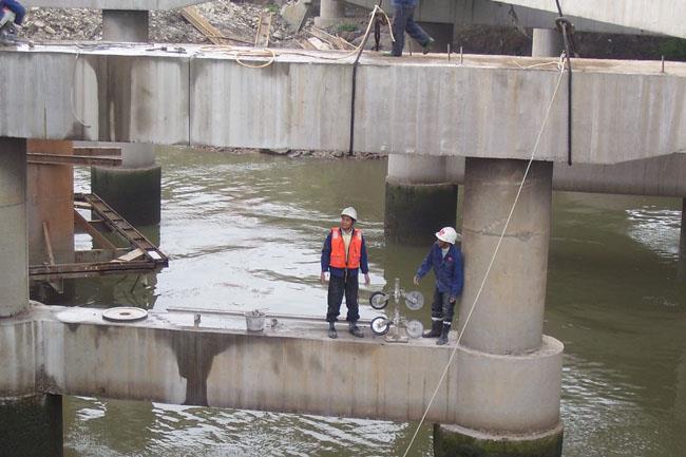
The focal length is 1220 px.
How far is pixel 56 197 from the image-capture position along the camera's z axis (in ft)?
62.5

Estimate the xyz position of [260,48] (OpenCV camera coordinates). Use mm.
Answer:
(-962, -2096, 14117)

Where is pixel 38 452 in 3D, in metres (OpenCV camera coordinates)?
(-3.34, 2.45, 13.34)

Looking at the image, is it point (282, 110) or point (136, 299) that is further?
point (136, 299)

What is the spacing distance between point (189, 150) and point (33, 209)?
657 inches

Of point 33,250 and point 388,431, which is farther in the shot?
point 33,250

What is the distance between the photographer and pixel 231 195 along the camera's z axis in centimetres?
2867

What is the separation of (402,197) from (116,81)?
12351 millimetres

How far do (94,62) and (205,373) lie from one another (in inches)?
138

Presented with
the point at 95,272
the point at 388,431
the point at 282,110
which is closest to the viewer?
the point at 282,110

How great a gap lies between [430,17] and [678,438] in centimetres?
1592

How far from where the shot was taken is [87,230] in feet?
67.6

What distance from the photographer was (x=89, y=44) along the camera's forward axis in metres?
14.2

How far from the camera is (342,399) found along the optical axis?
1304cm

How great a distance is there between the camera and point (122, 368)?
13250 mm

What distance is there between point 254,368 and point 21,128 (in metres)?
3.52

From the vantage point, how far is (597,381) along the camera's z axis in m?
16.8

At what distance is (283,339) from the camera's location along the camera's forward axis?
1300 cm

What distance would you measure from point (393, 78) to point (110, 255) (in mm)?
9169

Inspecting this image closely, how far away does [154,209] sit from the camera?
25.7 m

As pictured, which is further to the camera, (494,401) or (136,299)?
(136,299)

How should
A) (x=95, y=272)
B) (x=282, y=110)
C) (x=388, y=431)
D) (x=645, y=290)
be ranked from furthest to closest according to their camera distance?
(x=645, y=290), (x=95, y=272), (x=388, y=431), (x=282, y=110)

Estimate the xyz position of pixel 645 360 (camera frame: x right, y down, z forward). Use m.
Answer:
(4.44, 1.94, 17.84)
